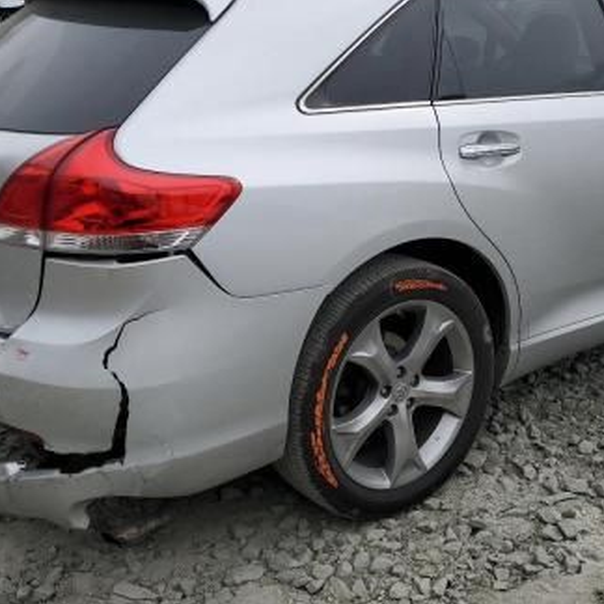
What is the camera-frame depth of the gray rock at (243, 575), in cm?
265.2
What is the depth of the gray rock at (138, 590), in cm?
257.8
